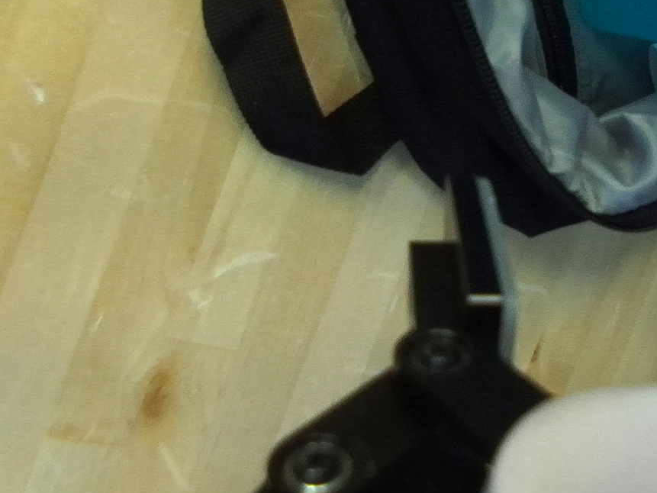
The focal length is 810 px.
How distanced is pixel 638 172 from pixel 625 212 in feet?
0.048

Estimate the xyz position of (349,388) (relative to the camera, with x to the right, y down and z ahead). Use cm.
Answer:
(0.9, 5.7, 32.9)

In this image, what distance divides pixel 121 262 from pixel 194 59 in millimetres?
72

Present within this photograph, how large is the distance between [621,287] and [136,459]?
0.753 feet

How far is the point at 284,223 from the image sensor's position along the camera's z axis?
0.296 metres

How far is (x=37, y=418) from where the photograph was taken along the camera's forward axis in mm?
280

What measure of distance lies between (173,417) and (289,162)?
0.333ft

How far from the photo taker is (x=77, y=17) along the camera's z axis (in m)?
0.249

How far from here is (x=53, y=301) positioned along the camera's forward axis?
10.66 inches

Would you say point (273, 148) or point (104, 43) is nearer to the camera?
point (104, 43)

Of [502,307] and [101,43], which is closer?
[502,307]

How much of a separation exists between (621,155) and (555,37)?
0.054 m

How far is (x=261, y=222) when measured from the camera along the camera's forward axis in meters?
0.292

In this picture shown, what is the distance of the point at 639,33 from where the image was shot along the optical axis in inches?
10.26

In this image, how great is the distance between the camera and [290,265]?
0.990 ft

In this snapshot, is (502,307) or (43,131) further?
(43,131)

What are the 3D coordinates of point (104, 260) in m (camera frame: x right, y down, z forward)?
(-0.074, 0.004, 0.274)

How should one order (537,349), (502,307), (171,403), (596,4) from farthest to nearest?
1. (537,349)
2. (171,403)
3. (596,4)
4. (502,307)

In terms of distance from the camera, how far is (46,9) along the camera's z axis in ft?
0.803

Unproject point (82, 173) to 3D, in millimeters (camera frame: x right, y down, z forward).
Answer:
(-78, -24, 263)

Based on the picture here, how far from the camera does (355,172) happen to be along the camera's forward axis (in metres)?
0.293

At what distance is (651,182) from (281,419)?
16.5 centimetres

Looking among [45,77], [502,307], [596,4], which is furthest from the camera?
[596,4]
